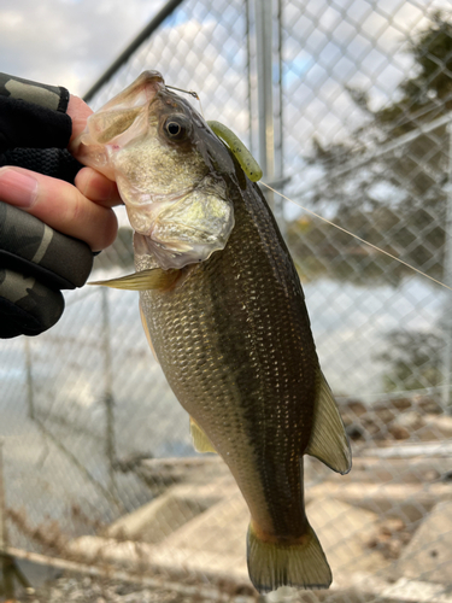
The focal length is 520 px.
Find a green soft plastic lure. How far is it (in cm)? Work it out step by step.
Pixel: (238, 150)
Edges: (213, 121), (259, 179)
Apparent span = sqrt((259 - 213)^2 + (179 - 121)^2) = 74 px
True span: about 3.0 cm
Distance from the camera = focal length * true span / apparent span = 520 * 3.0 / 74 = 21.1 cm
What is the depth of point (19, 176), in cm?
20.6
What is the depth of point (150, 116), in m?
0.217
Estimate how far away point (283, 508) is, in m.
0.239
